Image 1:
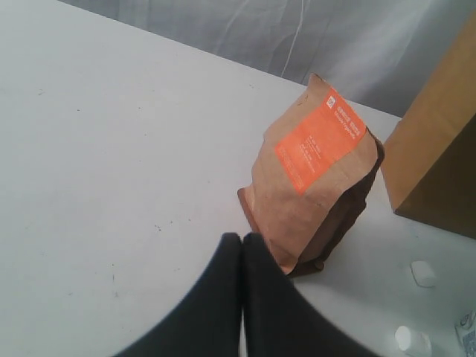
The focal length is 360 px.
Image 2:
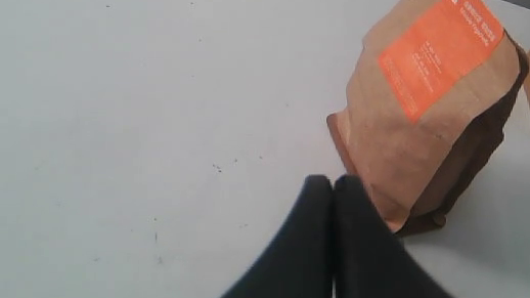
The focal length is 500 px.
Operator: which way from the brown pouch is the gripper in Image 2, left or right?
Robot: left
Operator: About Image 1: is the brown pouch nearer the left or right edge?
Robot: right
